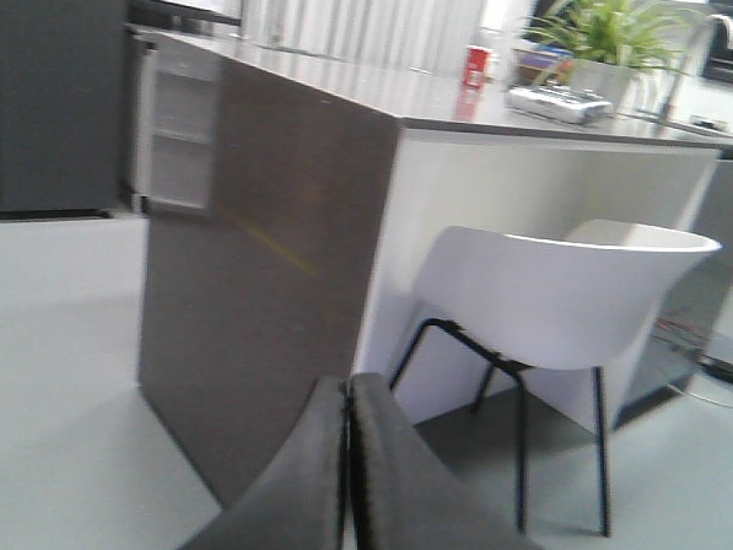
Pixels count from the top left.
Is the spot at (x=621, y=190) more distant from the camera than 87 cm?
Yes
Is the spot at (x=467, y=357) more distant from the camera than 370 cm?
No
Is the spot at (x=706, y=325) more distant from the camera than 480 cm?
No
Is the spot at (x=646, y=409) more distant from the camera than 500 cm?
No
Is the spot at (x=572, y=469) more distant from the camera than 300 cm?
No
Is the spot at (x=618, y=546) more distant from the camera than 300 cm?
No
